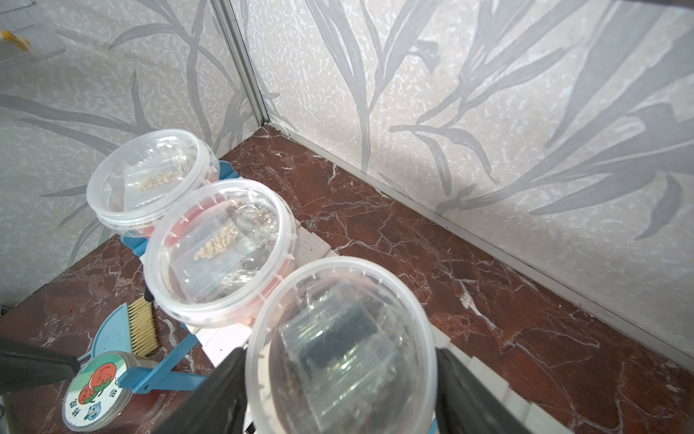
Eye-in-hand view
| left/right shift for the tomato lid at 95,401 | 31 cm left |
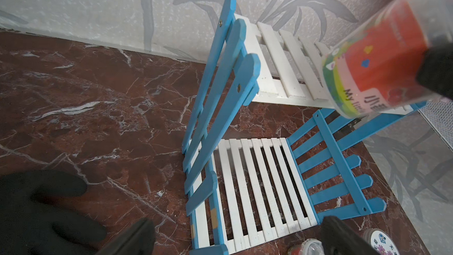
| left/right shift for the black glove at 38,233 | 25 cm left |
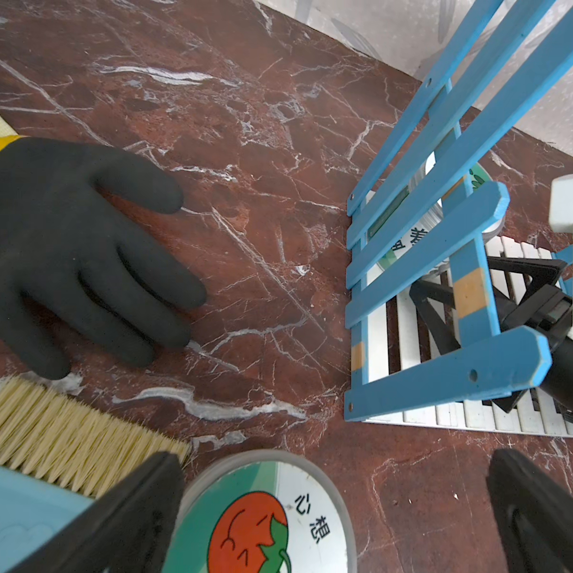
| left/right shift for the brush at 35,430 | 16 cm left |
